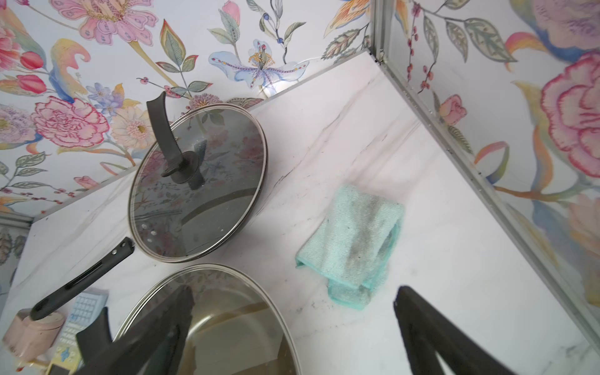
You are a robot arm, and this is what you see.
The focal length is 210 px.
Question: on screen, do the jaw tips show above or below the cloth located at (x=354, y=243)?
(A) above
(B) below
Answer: (B)

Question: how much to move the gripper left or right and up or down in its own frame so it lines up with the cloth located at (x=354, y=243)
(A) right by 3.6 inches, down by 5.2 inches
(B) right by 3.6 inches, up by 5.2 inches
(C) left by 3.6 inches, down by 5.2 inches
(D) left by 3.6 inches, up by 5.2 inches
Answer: (A)

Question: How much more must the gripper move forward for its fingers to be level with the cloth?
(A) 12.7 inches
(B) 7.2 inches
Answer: (B)

